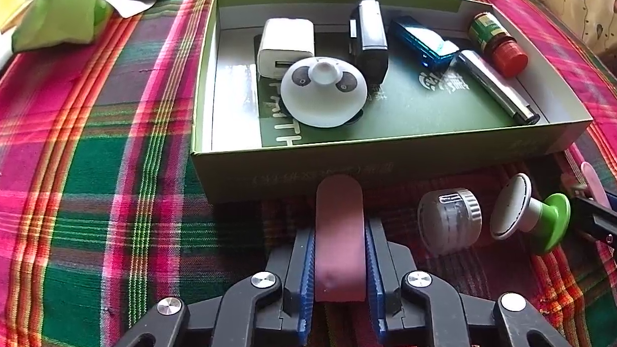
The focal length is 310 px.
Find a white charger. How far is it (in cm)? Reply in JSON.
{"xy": [286, 46], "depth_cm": 17.0}
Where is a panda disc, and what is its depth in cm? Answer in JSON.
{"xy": [325, 91], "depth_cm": 15.5}
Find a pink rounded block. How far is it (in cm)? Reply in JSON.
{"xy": [339, 216], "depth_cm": 11.1}
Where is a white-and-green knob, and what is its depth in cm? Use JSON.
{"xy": [530, 216], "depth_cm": 11.9}
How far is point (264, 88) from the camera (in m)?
0.17
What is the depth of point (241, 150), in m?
0.10
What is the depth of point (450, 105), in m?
0.19
